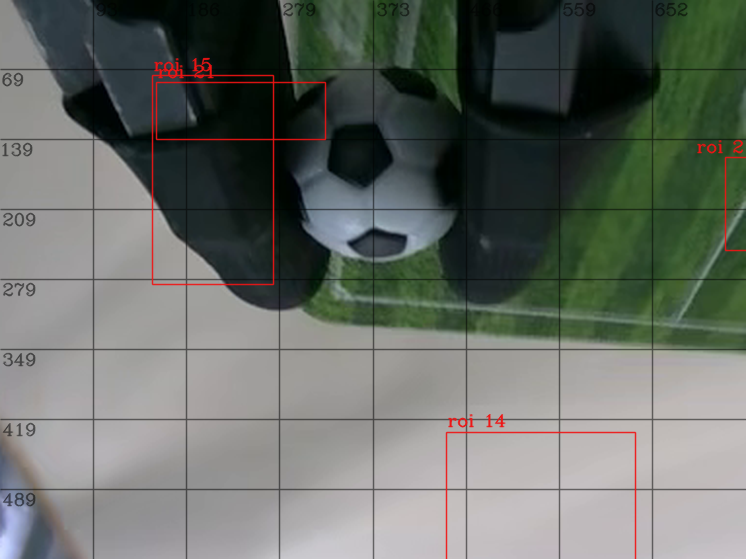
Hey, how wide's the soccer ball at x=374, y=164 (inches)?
0.6 inches

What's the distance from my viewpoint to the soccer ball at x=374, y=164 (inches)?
3.1 inches

